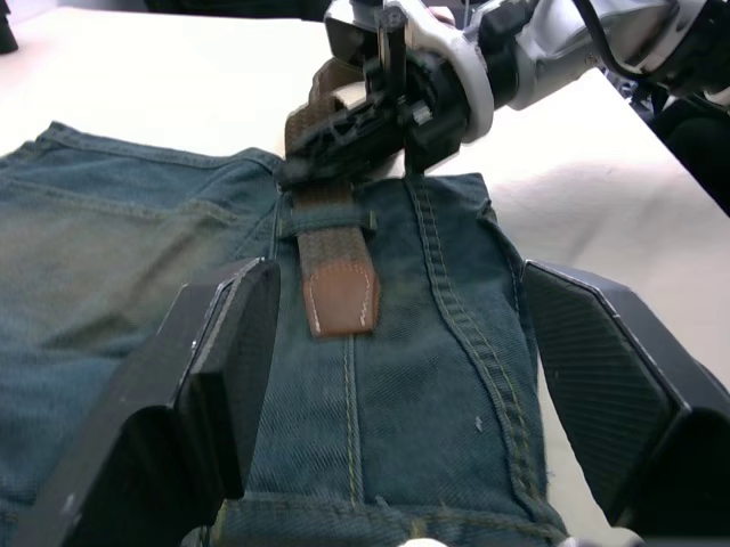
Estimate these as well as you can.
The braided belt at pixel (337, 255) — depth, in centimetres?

23.0 centimeters

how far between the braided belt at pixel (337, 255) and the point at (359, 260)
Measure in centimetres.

1.2 centimeters

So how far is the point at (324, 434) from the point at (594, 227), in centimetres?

22.7 centimeters

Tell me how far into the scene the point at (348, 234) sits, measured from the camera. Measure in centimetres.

23.9 centimeters

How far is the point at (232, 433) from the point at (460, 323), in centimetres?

16.1 centimeters

